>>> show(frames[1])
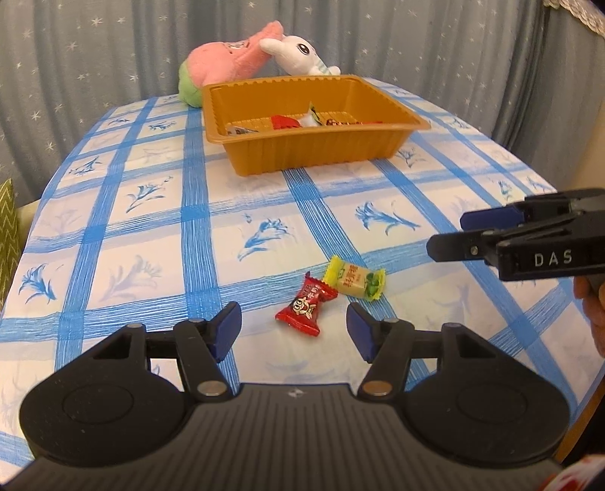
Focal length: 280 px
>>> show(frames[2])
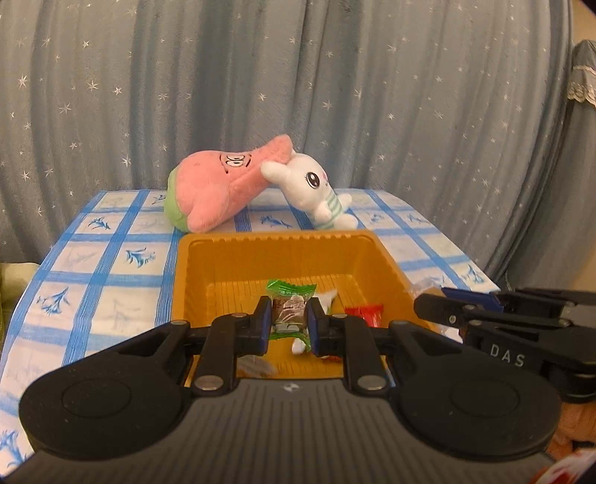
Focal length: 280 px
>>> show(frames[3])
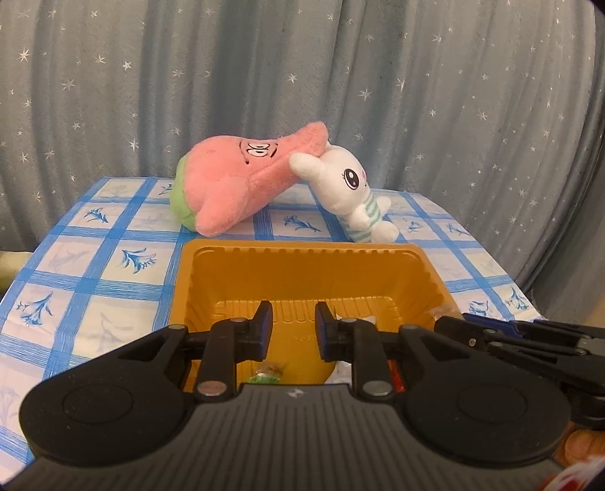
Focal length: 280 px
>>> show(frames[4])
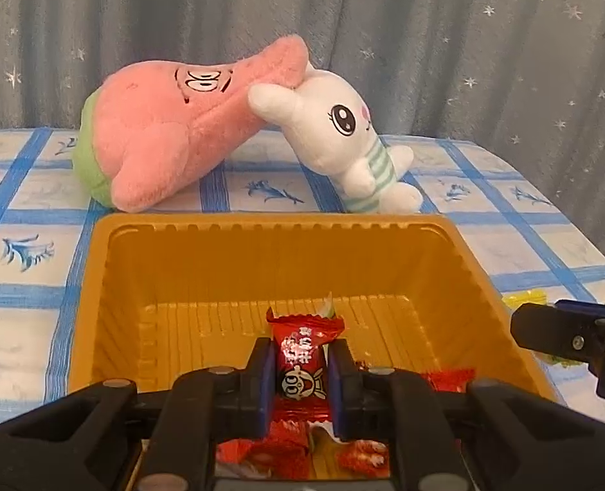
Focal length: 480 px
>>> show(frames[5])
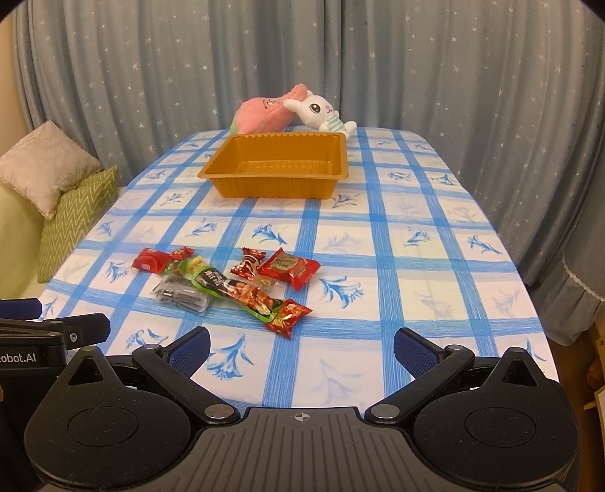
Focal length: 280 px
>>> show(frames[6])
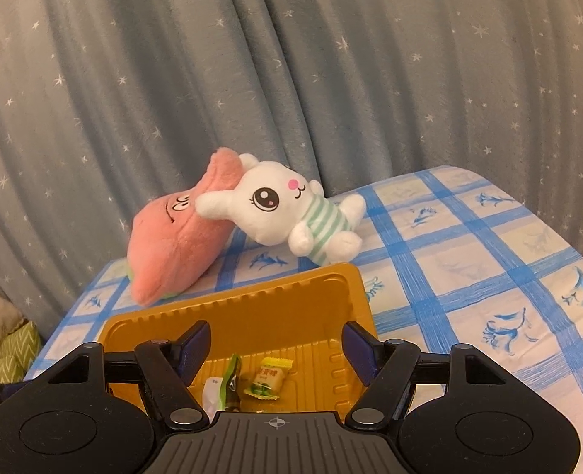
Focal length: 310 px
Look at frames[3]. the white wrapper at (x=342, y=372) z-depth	8.7 inches.
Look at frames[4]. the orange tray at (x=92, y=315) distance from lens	9.7 inches.
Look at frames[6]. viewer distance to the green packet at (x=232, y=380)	9.0 inches.
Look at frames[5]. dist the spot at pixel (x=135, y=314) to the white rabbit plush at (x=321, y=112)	23.9 inches.
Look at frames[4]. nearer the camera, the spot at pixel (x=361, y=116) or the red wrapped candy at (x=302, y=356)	The red wrapped candy at (x=302, y=356).
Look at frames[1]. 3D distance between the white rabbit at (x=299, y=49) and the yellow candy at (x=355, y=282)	18.2 inches.
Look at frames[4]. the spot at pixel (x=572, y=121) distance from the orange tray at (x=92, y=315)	33.1 inches.
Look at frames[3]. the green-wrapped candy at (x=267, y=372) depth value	9.1 inches.
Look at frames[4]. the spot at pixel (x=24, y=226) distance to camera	15.5 inches.
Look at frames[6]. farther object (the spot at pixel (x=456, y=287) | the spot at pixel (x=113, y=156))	The spot at pixel (x=113, y=156).
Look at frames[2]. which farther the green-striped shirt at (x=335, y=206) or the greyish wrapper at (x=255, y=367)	The green-striped shirt.
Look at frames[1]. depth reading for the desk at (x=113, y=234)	9.4 inches.
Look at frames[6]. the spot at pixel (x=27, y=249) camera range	24.8 inches.
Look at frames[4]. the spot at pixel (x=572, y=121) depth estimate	29.9 inches.
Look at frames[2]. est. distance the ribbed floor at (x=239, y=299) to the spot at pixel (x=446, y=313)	10.1 inches.
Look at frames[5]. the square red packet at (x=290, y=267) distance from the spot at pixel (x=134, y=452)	12.0 inches.
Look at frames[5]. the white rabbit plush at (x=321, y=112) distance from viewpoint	25.1 inches.
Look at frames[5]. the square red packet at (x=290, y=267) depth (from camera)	13.4 inches.
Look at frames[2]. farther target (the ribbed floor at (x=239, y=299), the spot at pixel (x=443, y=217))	The spot at pixel (x=443, y=217).
